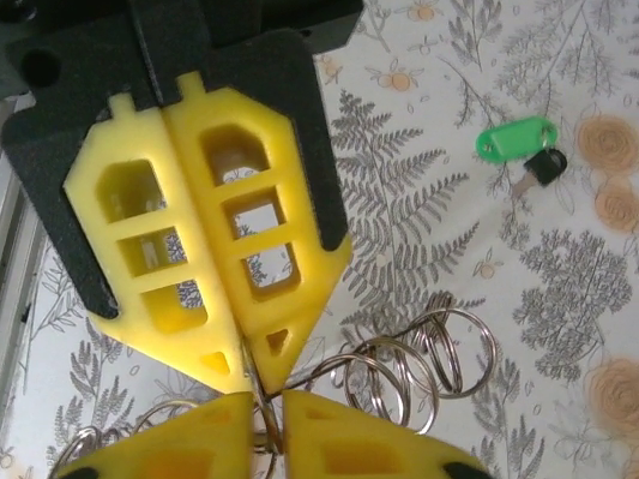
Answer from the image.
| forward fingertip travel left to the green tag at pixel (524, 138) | 0.199 m |
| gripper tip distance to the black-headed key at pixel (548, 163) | 0.253 m |
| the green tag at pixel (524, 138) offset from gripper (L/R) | 0.154 m to the right |
